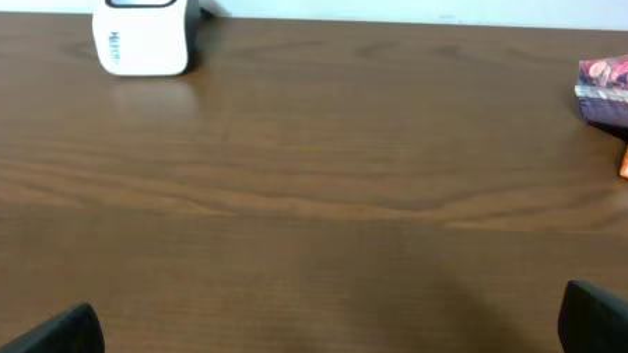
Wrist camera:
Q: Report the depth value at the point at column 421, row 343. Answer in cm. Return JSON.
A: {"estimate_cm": 24.0}
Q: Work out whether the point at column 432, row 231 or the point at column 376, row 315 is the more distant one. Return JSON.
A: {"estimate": "point at column 432, row 231"}
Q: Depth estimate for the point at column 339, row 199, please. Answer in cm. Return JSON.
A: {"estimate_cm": 32.4}
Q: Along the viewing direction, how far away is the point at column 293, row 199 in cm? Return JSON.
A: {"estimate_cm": 32.4}
